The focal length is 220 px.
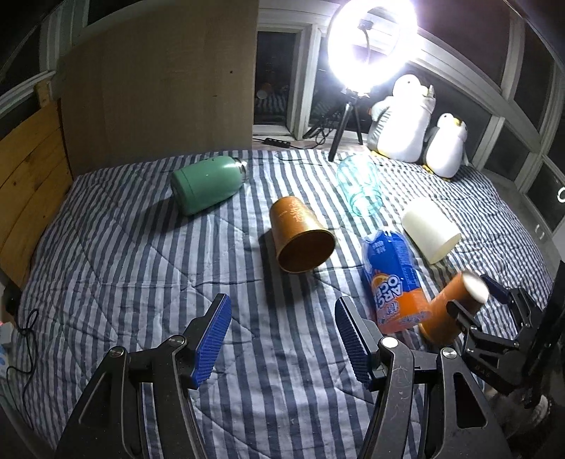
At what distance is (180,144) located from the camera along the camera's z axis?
0.440 meters

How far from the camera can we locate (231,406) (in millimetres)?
167

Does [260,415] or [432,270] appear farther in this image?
[432,270]

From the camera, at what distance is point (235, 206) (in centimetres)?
35.2

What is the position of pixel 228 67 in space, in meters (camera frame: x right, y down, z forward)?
(-0.118, -0.372, 0.348)

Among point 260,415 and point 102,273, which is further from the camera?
point 102,273

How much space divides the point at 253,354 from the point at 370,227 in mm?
273

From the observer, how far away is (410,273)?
0.218 meters

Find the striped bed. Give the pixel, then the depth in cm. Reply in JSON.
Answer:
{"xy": [141, 247], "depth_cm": 28.0}

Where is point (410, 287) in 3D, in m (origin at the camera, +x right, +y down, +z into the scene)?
(0.140, 0.051, 0.206)

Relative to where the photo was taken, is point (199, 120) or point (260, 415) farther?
point (199, 120)

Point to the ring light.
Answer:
[371, 39]

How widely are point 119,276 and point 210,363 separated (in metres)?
0.260

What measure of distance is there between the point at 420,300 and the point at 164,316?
29.2 cm

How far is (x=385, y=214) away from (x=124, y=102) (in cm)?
64.0

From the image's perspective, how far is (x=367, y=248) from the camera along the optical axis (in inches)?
10.50

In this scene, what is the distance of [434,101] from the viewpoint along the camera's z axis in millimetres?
425

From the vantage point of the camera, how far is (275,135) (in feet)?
1.893

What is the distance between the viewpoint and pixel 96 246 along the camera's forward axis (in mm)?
266
